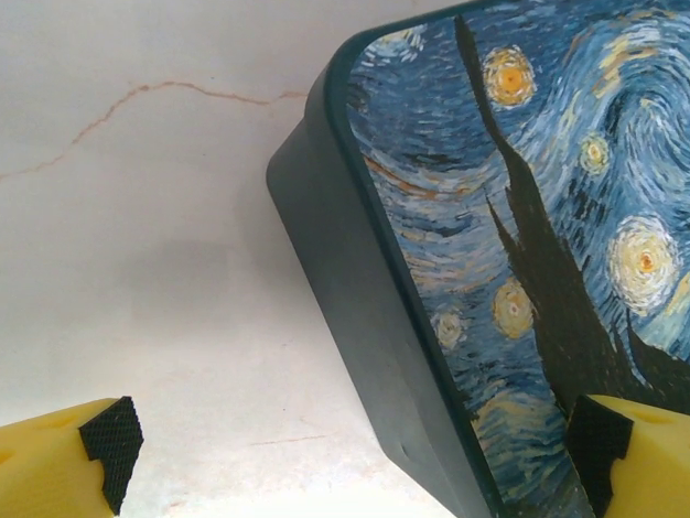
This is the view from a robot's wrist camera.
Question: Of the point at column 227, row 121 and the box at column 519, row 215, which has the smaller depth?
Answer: the box at column 519, row 215

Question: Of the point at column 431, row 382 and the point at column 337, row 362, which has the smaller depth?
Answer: the point at column 431, row 382

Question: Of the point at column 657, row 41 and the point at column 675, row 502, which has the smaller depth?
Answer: the point at column 675, row 502

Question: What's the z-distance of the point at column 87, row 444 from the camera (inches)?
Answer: around 3.1 in

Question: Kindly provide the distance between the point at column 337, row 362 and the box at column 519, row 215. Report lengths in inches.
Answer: around 3.4 in

